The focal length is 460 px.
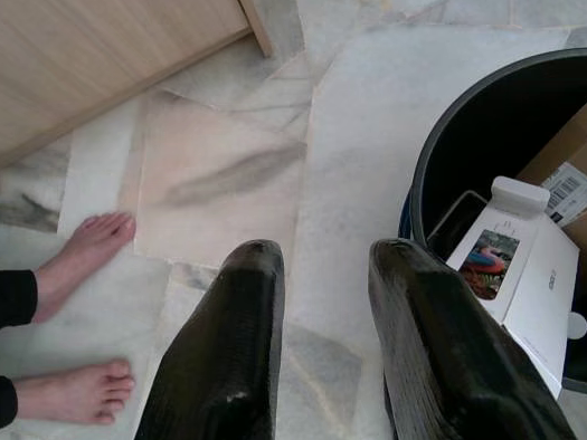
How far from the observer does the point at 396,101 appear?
0.732 m

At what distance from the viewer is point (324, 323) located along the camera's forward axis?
26.53 inches

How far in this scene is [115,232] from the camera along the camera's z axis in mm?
770

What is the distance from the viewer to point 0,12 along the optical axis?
52.3 cm

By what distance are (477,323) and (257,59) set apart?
0.792m

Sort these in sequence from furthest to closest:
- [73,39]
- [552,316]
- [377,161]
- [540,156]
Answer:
[377,161] > [73,39] > [540,156] > [552,316]

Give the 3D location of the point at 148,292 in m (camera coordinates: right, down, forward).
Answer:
(-0.243, 0.121, 0.753)

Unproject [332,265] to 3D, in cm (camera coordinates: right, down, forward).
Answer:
(5.9, 7.0, 69.3)

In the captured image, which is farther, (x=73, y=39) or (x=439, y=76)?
(x=439, y=76)

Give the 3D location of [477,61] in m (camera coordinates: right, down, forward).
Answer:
(0.294, -0.252, 0.721)

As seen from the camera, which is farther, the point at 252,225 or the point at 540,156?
the point at 252,225

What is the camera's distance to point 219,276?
7.8cm

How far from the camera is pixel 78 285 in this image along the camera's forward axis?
76.2 centimetres

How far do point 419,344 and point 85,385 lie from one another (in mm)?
768

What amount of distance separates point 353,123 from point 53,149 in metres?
0.563

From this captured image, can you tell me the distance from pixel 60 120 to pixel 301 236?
0.459m

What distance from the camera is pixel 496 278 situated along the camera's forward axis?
0.402 meters

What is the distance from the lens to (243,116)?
0.779 m

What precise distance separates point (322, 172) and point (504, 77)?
36.2 centimetres

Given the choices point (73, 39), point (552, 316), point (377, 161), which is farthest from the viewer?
point (377, 161)

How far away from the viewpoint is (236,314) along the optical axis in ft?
0.215

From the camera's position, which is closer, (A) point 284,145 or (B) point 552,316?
(B) point 552,316

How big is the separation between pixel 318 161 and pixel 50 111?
0.445 meters
